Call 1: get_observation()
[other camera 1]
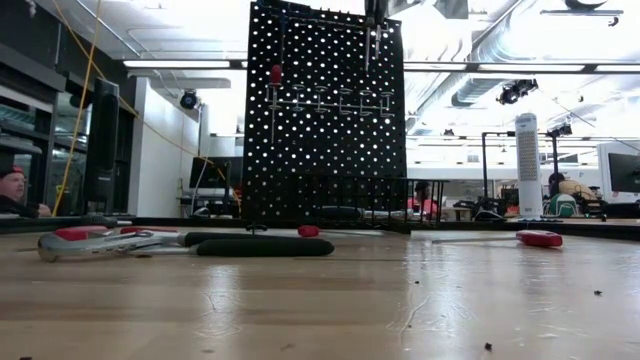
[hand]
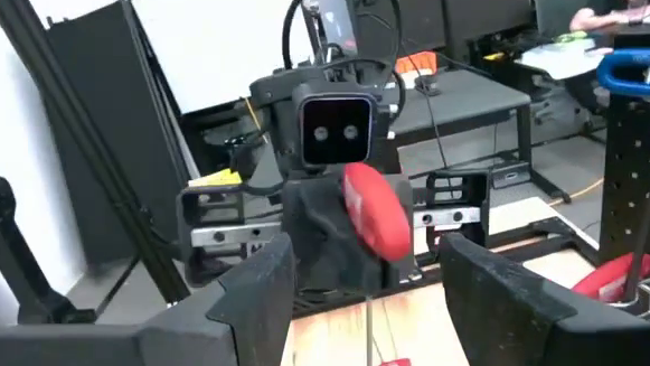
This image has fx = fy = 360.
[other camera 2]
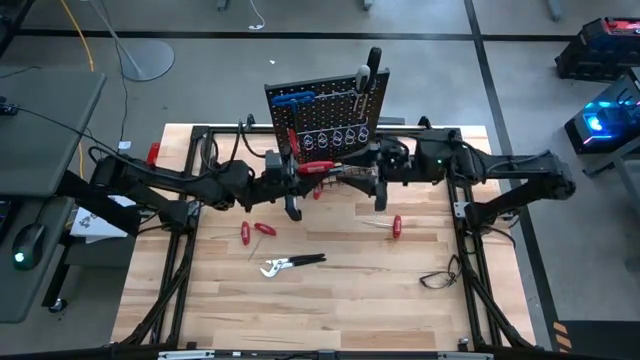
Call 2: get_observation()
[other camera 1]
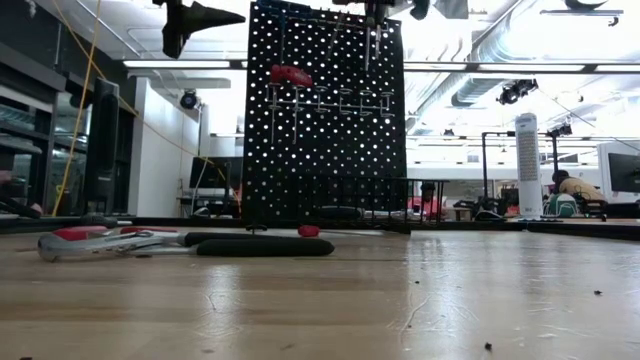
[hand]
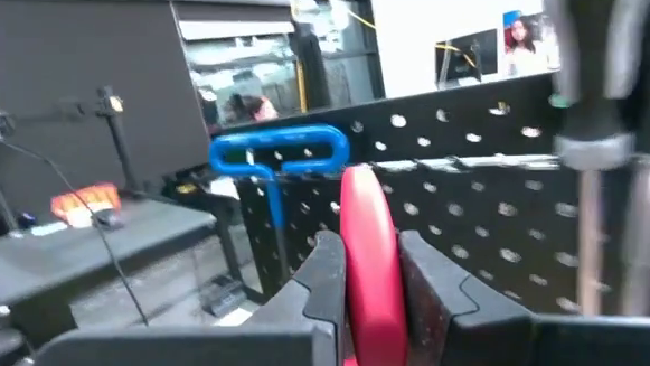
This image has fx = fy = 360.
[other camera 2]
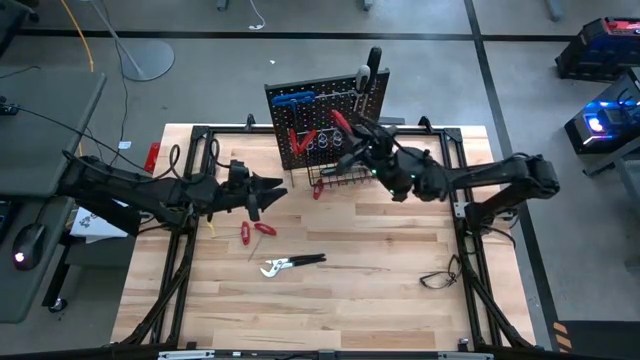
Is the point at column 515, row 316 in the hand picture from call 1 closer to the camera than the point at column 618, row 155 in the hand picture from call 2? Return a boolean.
True

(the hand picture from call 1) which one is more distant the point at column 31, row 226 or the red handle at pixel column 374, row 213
point at column 31, row 226

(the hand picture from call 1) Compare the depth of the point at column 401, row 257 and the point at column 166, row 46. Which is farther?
point at column 166, row 46

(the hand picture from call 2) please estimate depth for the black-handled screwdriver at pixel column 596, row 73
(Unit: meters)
0.12

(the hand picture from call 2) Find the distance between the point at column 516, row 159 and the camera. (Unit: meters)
0.17

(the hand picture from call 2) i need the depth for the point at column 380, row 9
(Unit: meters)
4.89

